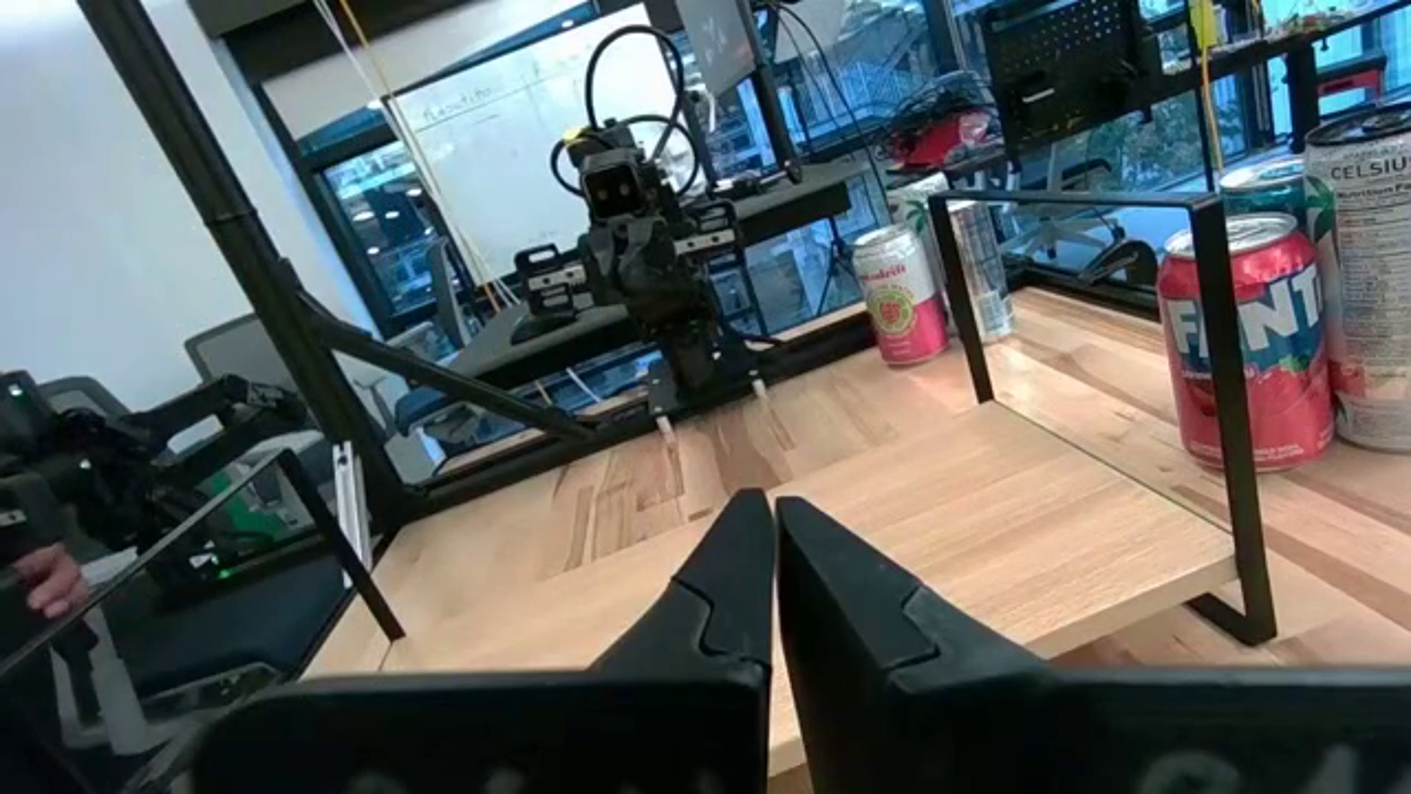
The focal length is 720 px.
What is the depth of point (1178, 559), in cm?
27.4
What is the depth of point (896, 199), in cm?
68.0
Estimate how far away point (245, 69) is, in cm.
341.6
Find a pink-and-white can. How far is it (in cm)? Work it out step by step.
Location: (889, 254)
Edge pixels: (882, 230), (920, 361)
Apparent size = √((920 − 882)² + (361 − 230)²) = 136 px
Physical size ≈ 12.8 cm
Depth = focal length × physical size ÷ apparent size = 720 × 12.8 ÷ 136 = 67.8 cm
